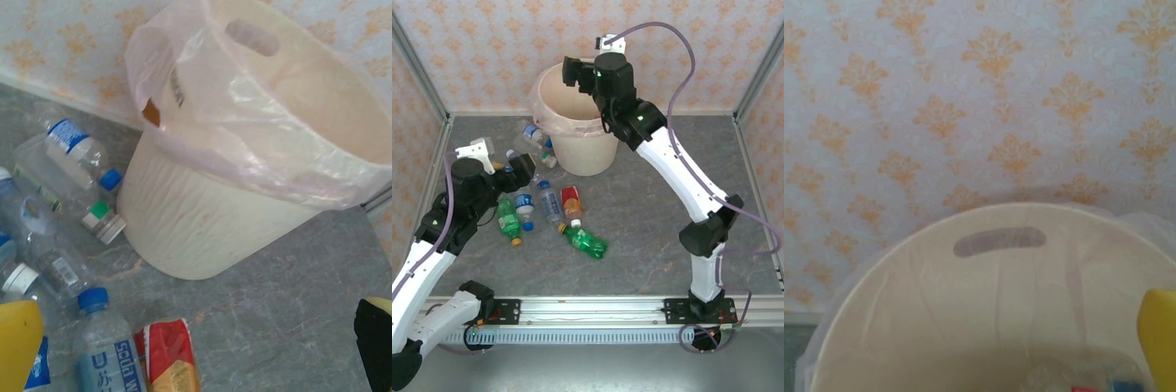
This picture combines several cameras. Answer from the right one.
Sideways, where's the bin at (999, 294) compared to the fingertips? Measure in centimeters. 5.8 centimeters to the right, more or less.
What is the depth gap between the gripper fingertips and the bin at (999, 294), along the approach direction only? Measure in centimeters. Around 23.4 centimeters forward.
